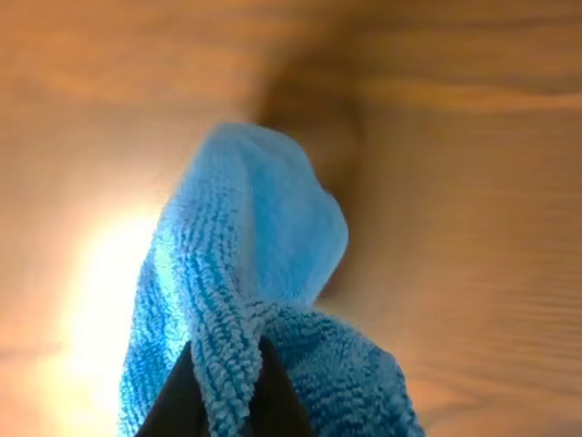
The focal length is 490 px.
camera range to the spot at pixel (364, 81): 0.286 m
the spot at pixel (273, 365) depth: 0.081 m
the spot at pixel (299, 135) distance from viewpoint: 0.296 m
